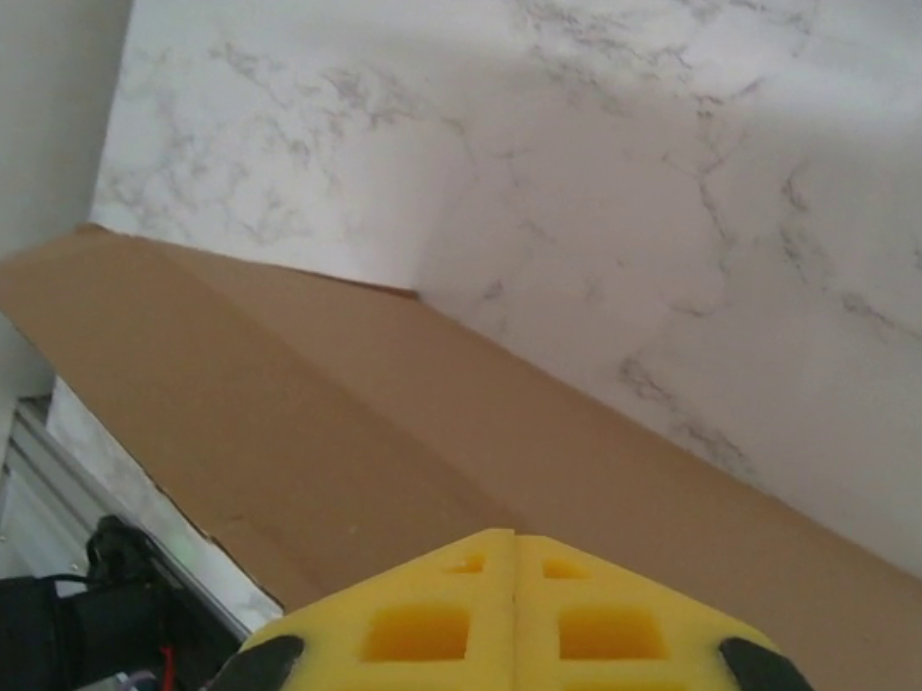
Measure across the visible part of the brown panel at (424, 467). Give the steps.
True size ≈ 27.1 cm
Opposite edges: (75, 393), (896, 568)
Size in the image = sqrt((896 - 75)^2 + (568 - 393)^2) = 839 px
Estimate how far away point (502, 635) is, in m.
0.064
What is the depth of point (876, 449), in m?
0.249
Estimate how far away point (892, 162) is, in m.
0.251
